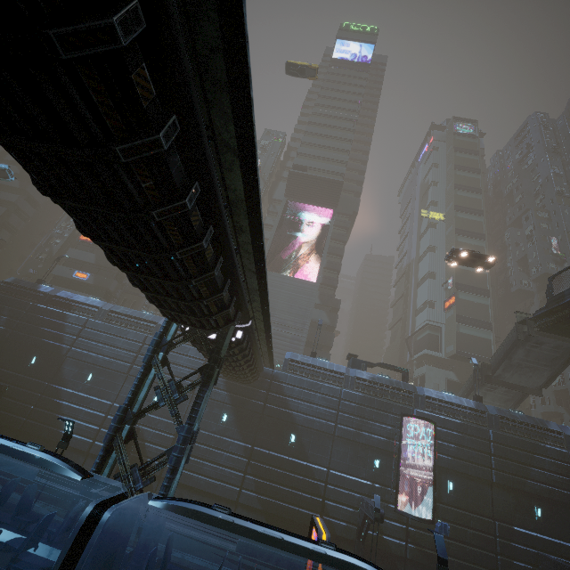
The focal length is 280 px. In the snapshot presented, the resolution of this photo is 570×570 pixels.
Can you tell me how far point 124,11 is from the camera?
3135 mm

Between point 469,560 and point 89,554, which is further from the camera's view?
point 469,560

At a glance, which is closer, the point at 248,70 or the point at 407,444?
the point at 248,70

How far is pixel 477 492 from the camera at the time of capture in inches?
831

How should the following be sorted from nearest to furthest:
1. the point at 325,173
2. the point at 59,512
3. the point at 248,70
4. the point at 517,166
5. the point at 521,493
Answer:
1. the point at 248,70
2. the point at 59,512
3. the point at 521,493
4. the point at 325,173
5. the point at 517,166

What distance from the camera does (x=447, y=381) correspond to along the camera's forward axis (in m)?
43.6

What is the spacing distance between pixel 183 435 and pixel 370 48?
8074cm

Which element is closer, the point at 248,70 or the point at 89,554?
the point at 248,70

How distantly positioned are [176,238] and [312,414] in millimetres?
21040

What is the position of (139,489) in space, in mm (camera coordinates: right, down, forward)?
(-5022, 7049, 9828)

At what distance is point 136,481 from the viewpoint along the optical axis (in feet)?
32.3

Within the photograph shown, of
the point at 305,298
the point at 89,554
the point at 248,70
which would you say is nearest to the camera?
the point at 248,70

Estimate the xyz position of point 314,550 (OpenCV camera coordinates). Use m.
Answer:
(0.72, 6.38, 6.84)

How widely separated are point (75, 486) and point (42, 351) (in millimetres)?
11739

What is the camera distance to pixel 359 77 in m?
61.2

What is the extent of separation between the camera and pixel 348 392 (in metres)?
24.0

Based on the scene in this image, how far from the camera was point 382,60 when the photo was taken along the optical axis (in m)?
76.0

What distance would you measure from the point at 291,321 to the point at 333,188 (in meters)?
23.7

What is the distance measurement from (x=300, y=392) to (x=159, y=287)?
61.0ft

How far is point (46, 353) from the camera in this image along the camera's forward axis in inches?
996

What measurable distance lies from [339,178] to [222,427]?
40.5 metres

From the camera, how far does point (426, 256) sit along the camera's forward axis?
55562 mm

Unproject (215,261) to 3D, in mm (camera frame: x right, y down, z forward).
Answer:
(-1915, -655, 7906)
